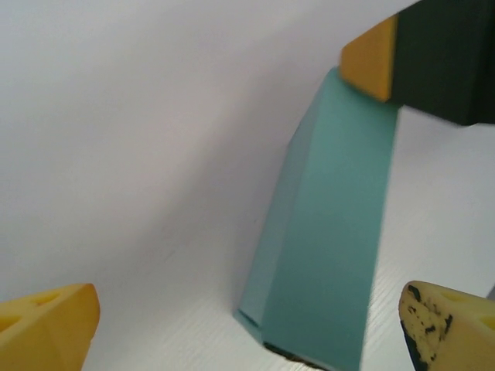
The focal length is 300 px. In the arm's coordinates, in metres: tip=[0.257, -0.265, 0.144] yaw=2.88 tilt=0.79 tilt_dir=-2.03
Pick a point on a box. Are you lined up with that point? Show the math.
Box: pixel (332, 232)
Where the gripper would land if lowered vertically: (214, 290)
Gap right in the image ≈ 0.046 m
Gap up in the image ≈ 0.028 m
Image right, in the arm's axes = (cos(yaw), sin(yaw)) = (cos(2.88), sin(2.88)) = (-0.966, 0.259)
Image up, in the arm's axes = (-sin(yaw), cos(yaw)) = (-0.259, -0.966)
Move = gap right × image right + gap up × image up = 0.046 × (-0.966, 0.259) + 0.028 × (-0.259, -0.966) = (-0.052, -0.015) m
Target = tip + move = (0.257, -0.265) + (-0.052, -0.015) = (0.205, -0.280) m
Distance to move = √((-0.052)² + (-0.015)²) = 0.054 m
Lined up (within 0.02 m)? 0.054 ≥ 0.02, so no
